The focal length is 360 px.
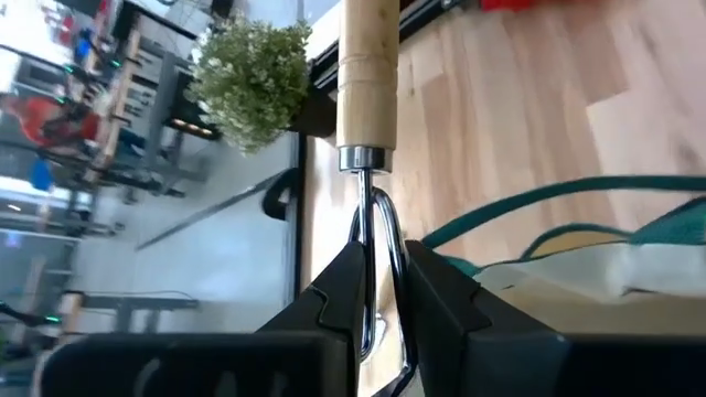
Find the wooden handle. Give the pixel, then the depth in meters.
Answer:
(370, 66), 0.092 meters

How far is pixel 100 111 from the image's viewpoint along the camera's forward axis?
3308 mm

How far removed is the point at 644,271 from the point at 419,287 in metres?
0.14

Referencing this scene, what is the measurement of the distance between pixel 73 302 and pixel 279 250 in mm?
1362

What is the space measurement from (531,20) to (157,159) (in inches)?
142.52

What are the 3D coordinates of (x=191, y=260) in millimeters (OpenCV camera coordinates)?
(-1560, 561, 3384)

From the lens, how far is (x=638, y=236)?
0.529 feet

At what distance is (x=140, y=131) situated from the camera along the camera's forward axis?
343.1cm

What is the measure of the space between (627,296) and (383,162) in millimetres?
151

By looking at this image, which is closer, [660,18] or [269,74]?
[660,18]

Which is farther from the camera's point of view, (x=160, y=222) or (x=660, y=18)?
(x=160, y=222)

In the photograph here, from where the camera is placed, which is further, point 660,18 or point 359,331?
point 660,18

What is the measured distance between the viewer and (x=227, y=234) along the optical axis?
294.8 cm

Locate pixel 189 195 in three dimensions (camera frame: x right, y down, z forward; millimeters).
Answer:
(-1806, -67, 3869)

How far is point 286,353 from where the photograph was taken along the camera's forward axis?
34 millimetres

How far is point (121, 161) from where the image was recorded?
3176mm

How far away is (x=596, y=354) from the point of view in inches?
1.36

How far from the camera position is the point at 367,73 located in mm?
92

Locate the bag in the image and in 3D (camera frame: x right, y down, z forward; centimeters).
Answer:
(597,265), at (11.8, 3.1, 17.2)
